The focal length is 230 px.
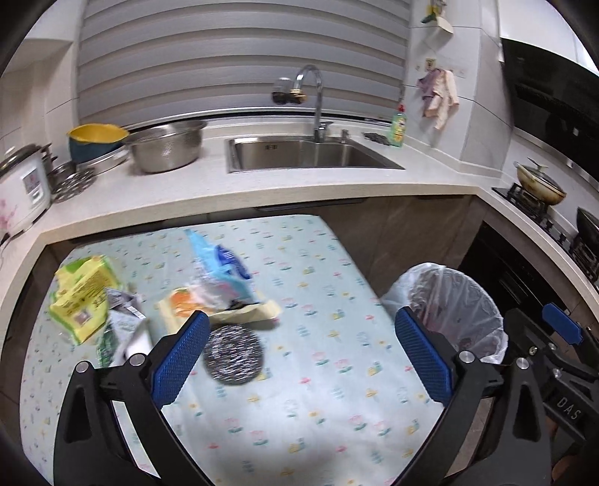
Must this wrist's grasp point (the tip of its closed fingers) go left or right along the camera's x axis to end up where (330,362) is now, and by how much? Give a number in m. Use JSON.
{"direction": "right", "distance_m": 0.038}

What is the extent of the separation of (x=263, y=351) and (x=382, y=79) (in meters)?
1.31

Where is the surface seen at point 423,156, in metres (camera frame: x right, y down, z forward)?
(0.596, -0.415, 0.943)

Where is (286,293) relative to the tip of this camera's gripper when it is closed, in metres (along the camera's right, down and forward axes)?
(-0.021, 0.042, 0.215)

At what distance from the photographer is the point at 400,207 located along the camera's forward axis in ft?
2.19

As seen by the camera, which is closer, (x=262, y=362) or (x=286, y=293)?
(x=262, y=362)

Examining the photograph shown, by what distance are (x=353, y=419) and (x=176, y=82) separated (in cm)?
115.2

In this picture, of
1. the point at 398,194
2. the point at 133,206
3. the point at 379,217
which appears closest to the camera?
the point at 133,206

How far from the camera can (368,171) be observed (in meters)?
0.63

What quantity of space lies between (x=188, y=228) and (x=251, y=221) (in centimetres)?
14.4

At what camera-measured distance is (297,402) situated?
0.703 feet

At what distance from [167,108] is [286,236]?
2.723 feet

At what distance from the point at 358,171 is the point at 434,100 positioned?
671 millimetres

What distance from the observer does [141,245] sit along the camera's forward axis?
0.41 meters

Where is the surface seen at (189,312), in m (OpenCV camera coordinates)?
(-0.136, 0.086, 0.251)

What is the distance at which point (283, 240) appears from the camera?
1.470 feet

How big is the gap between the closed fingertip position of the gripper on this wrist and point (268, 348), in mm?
176

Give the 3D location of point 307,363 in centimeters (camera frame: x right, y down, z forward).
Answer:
(0.8, 14.9, 25.6)

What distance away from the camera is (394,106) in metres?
1.07

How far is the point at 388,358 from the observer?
26.0cm

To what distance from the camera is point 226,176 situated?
529 millimetres

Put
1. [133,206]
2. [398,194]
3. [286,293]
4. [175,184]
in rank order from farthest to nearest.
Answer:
[398,194]
[175,184]
[133,206]
[286,293]

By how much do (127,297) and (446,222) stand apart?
102.3 centimetres

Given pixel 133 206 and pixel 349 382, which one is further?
pixel 133 206

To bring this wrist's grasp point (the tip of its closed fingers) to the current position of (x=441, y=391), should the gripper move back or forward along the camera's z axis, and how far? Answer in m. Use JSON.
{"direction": "back", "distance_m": 0.074}

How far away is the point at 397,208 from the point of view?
66.6 cm
